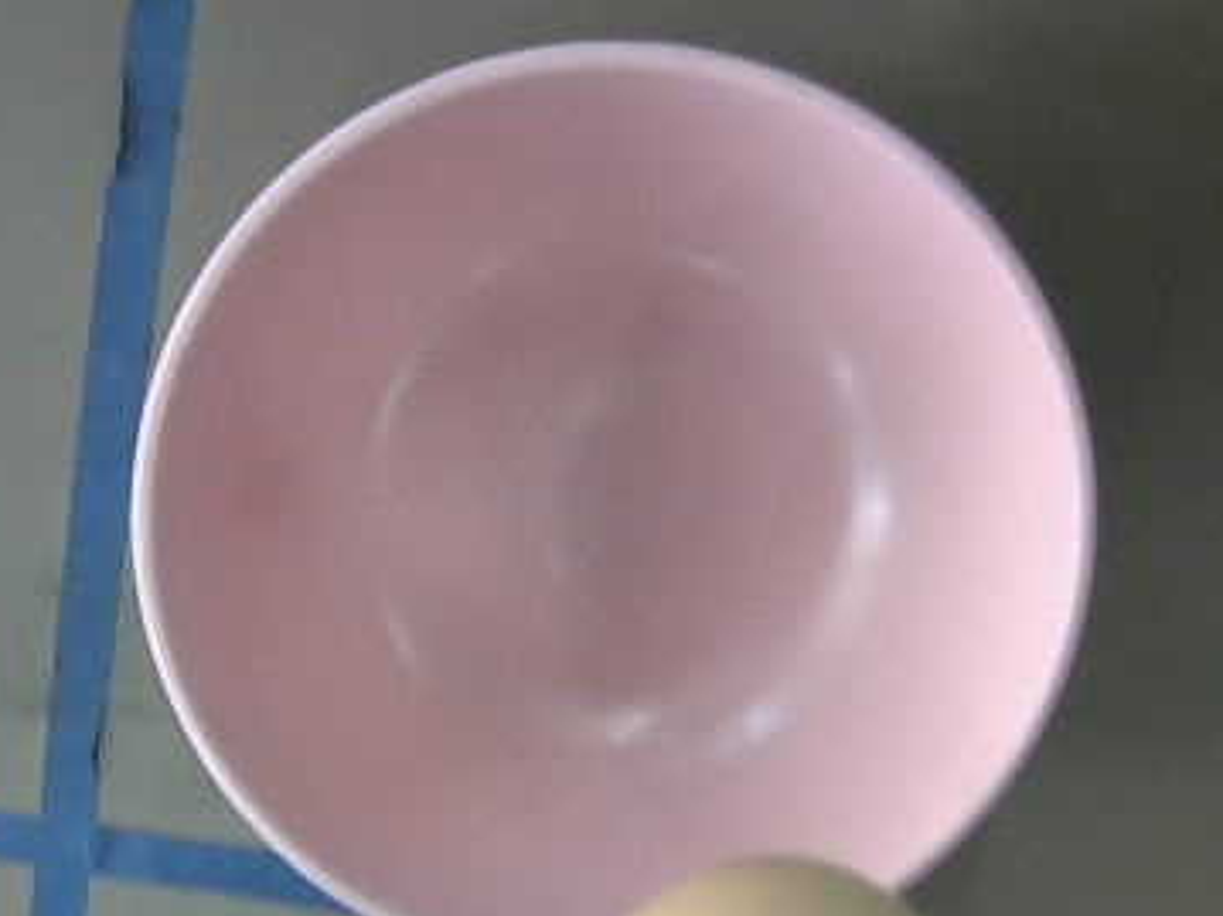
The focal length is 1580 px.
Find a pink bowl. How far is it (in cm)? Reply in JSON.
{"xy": [611, 532], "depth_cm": 26.6}
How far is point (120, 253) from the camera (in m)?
0.260
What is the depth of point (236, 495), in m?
0.233
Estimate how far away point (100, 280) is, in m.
0.261
